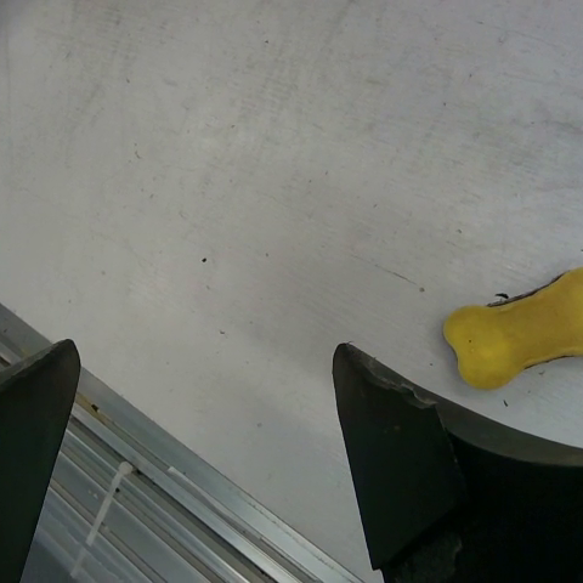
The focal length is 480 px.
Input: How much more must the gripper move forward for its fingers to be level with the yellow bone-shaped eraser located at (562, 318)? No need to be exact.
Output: 4 centimeters
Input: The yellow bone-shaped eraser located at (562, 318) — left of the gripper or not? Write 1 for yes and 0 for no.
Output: 0
